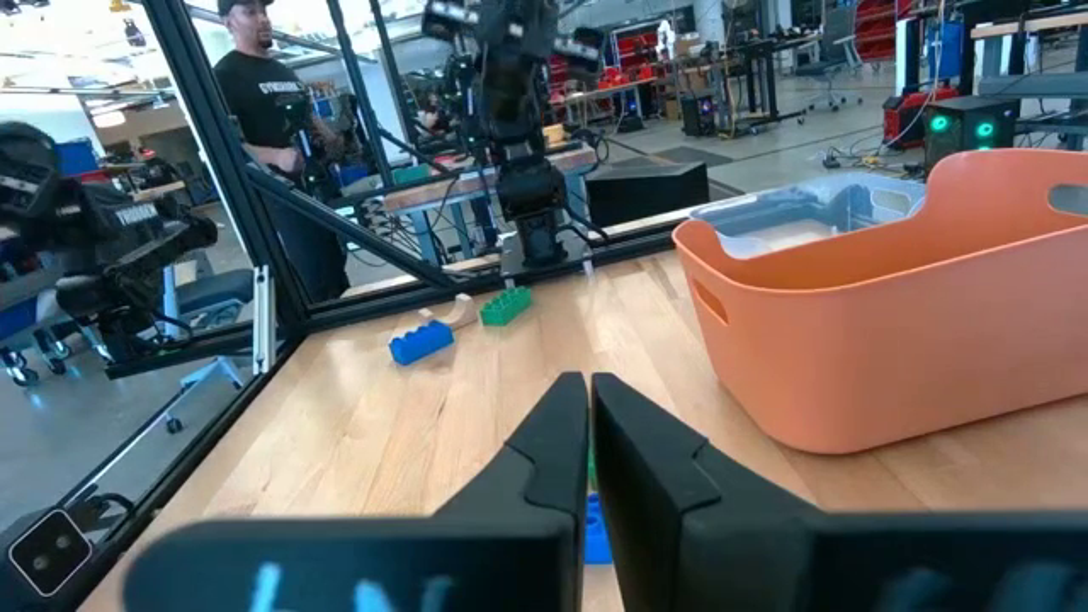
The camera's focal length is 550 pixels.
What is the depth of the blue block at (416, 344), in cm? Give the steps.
Actual span: about 6.6 cm
Endpoints: (394, 355), (449, 329)
Apparent span = sqrt((449 - 394)^2 + (355 - 329)^2) = 61 px
Distance from the camera = focal length * actual span / apparent span = 550 * 6.6 / 61 = 59.5 cm
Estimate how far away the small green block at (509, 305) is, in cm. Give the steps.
Actual span: about 6.7 cm
Endpoints: (484, 322), (529, 292)
Apparent span = sqrt((529 - 484)^2 + (322 - 292)^2) = 54 px
Distance from the camera = focal length * actual span / apparent span = 550 * 6.7 / 54 = 68.2 cm
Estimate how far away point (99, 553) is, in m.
0.383
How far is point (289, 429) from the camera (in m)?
0.508
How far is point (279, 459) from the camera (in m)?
0.460
